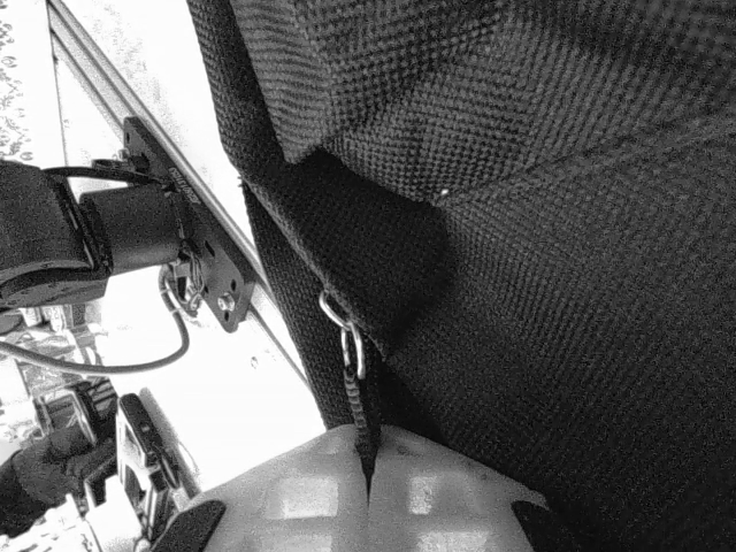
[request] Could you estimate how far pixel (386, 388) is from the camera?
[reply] approximately 0.09 m
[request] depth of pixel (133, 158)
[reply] approximately 0.37 m
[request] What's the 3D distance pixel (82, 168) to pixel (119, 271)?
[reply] approximately 0.08 m
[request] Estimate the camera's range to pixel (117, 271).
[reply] approximately 0.32 m
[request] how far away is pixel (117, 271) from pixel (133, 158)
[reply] approximately 0.11 m
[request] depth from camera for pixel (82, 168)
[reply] approximately 0.31 m
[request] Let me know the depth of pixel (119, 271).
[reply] approximately 0.32 m
